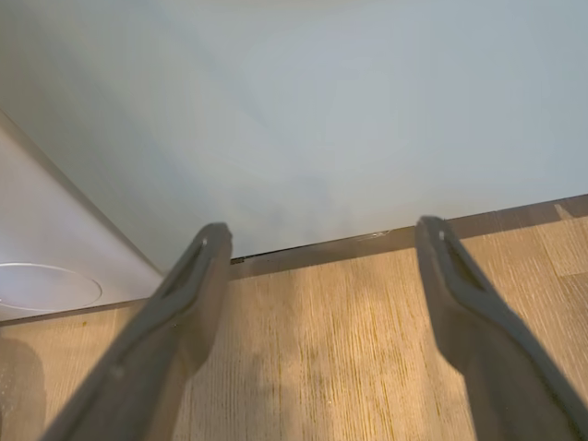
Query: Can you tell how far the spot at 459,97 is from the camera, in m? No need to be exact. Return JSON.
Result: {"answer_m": 0.27}
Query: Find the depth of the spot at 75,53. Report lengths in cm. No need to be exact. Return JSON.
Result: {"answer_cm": 22}
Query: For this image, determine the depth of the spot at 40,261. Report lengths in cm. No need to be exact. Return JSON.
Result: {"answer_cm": 40}
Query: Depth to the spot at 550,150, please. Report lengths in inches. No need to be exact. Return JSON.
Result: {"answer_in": 13}
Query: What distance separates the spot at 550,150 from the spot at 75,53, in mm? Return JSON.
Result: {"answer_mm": 325}
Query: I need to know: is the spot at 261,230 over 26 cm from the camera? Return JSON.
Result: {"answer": true}
